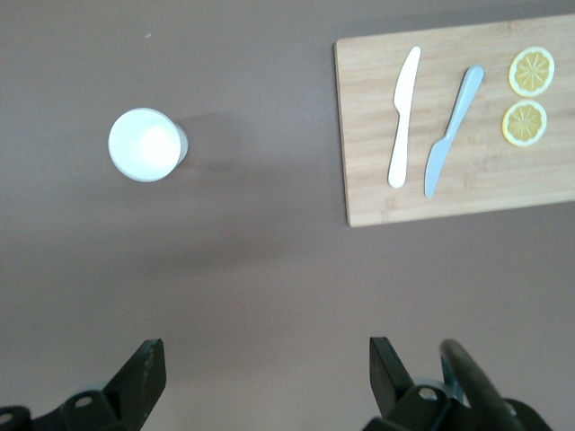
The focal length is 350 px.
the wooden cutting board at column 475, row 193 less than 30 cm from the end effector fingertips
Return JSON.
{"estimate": false}
